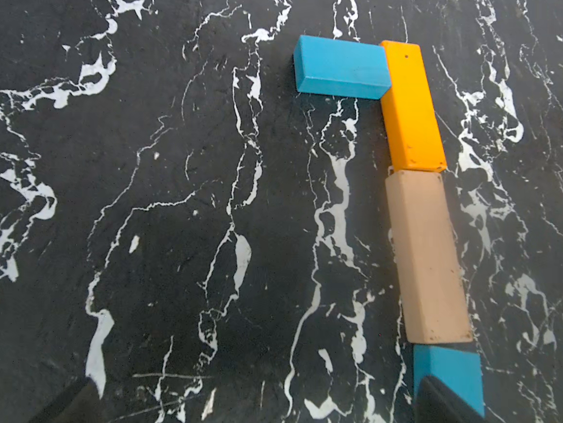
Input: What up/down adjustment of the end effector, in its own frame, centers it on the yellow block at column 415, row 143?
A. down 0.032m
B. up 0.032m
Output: B. up 0.032m
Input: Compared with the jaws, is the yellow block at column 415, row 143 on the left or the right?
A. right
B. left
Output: A. right
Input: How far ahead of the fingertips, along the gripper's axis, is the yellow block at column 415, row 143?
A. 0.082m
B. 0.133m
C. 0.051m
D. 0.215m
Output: B. 0.133m
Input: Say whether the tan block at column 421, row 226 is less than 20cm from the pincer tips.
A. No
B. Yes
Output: B. Yes
